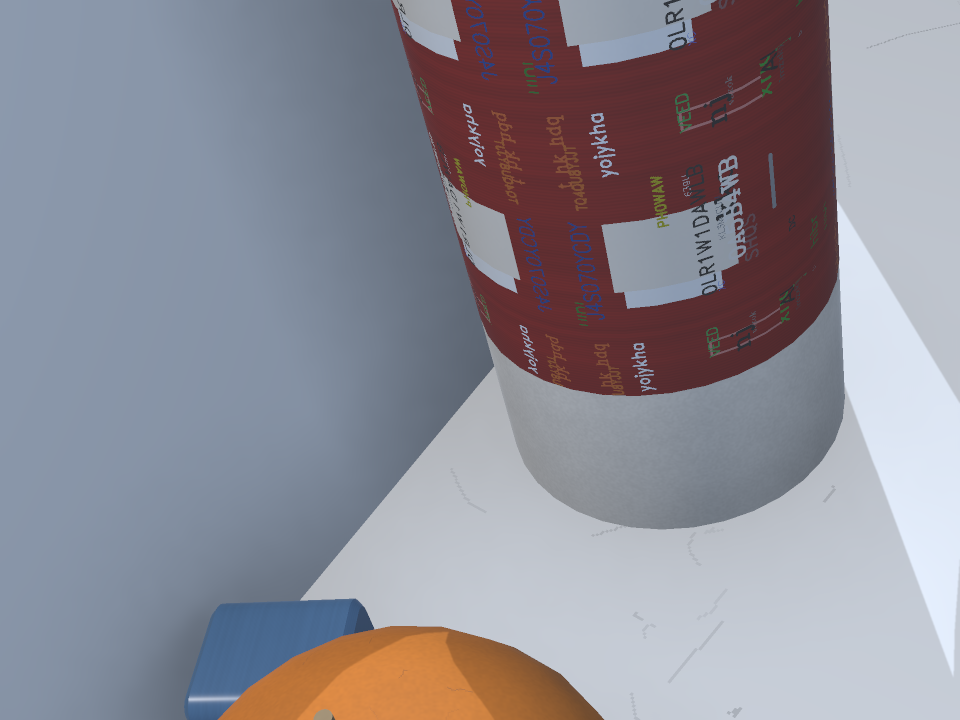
How far does the camera sit from point (745, 282)? Answer in mm. Tell me briefly.
Answer:
Roughly 241 mm.
How far does the camera sit from point (381, 135)? Answer in mm. Tell me briefly.
Answer:
Roughly 273 mm.
How far does the camera sit from point (164, 379)? Answer in mm. Tell me briefly.
Answer:
Roughly 240 mm.
How far does the camera sit from point (856, 337)? Answer in mm. Tell me briefly.
Answer:
Roughly 312 mm.
How far does the camera sit from point (565, 177)? Answer in mm. Tell me briefly.
Answer:
Roughly 224 mm.
How far does the camera sit from point (581, 386)? Answer in mm. Tell me briefly.
Answer:
Roughly 259 mm.
I'm wondering how far point (164, 379) is from point (856, 337). Answer in mm. Answer in a sentence.
Answer:
I get 162 mm.
please estimate depth for point (850, 347)
Answer in mm. Tell me briefly.
Answer:
Depth: 310 mm.
